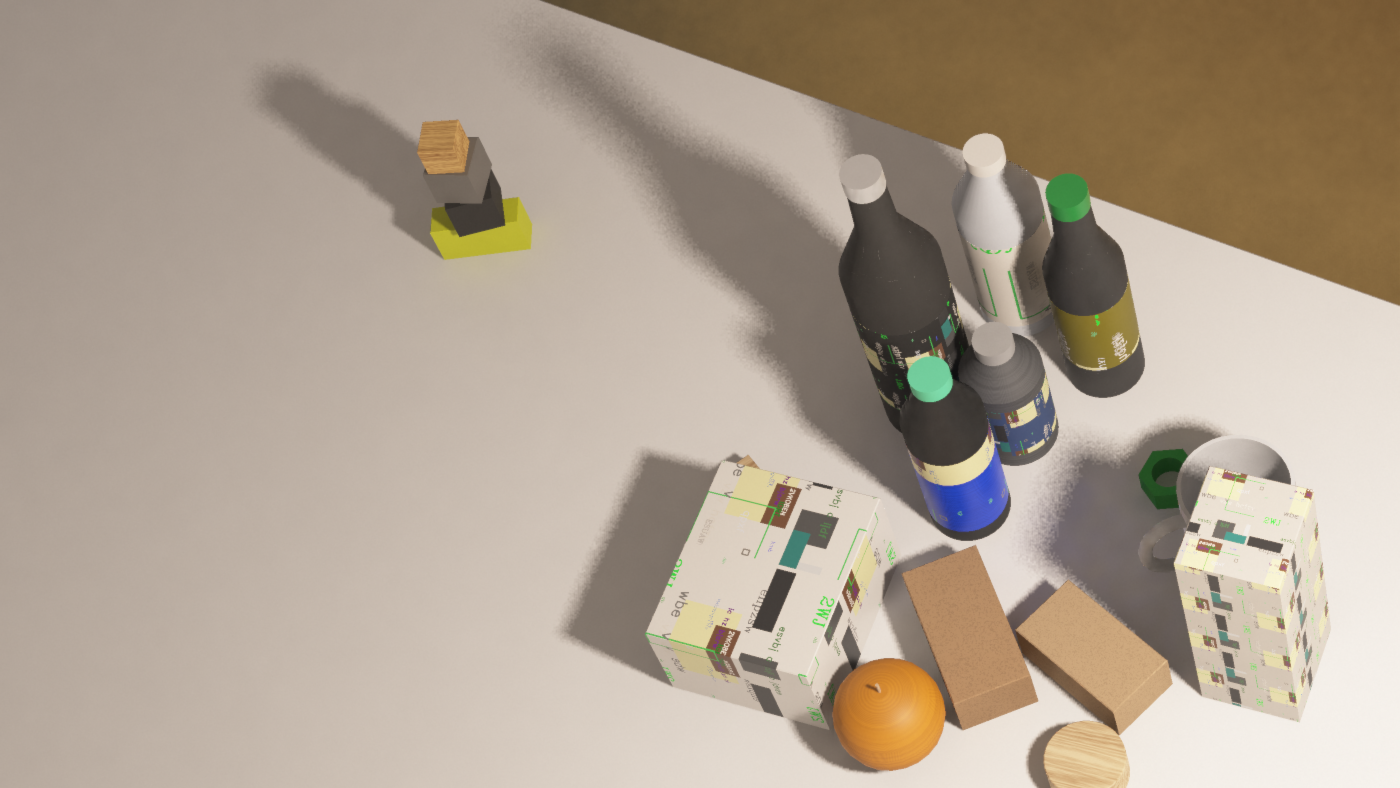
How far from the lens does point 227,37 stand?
269.6cm

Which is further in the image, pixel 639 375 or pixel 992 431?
pixel 639 375

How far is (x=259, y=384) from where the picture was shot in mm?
2482

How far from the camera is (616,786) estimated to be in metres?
2.210

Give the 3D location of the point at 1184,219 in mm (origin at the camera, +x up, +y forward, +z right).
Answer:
(195, 3356, 540)

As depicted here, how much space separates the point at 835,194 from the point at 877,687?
0.499 m

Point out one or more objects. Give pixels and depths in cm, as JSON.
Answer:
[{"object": "cube", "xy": [443, 147], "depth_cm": 237.4}, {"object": "block", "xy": [486, 239], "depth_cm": 247.9}]

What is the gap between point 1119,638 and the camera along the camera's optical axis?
213.5 cm

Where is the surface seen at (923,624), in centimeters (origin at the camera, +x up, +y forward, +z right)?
(-16.6, 217.2, 16.1)

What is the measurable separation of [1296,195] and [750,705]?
136.4 centimetres

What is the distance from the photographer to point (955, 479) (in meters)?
2.173

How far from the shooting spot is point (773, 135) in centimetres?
249.4

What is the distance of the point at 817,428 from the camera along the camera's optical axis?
233.3cm

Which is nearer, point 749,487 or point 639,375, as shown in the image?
point 749,487

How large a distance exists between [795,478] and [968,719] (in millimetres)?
217

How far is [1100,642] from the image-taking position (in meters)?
2.137

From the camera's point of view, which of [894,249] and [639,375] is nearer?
[894,249]

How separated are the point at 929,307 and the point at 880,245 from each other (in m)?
0.072
